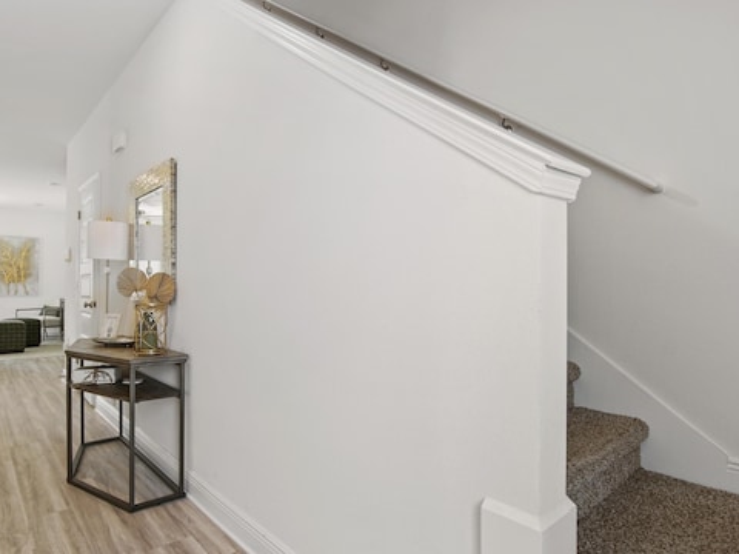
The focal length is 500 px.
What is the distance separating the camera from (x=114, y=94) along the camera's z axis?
3901 millimetres

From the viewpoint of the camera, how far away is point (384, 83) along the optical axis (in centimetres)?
141

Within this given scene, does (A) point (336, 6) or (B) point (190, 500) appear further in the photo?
(A) point (336, 6)

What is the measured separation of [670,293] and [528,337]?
1.15m

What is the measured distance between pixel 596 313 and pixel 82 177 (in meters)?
4.89

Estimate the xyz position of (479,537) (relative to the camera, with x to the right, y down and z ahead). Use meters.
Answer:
(0.25, 0.60, 1.16)

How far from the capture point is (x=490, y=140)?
1134 millimetres

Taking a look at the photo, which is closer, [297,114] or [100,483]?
[297,114]

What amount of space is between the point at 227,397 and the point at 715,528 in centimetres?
180

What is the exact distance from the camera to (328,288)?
5.35 feet

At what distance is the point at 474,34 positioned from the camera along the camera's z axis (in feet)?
8.02

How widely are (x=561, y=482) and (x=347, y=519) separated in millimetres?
707

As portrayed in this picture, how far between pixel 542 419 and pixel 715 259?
1.18m

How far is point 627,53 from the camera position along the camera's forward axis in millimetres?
1979

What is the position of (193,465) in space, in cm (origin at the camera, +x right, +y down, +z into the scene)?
(-89, 95, 249)

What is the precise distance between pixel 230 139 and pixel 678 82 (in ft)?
5.92

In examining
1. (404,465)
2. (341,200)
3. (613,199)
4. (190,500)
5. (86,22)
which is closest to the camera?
(404,465)

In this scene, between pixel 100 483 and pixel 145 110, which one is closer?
pixel 100 483

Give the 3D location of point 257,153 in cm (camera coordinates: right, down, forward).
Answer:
(-46, -51, 205)

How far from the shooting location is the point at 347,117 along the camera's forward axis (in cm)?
158

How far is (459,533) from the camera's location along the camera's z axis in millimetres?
1208

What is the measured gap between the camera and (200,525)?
222cm

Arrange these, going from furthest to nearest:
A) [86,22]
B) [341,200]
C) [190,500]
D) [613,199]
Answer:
[86,22]
[190,500]
[613,199]
[341,200]
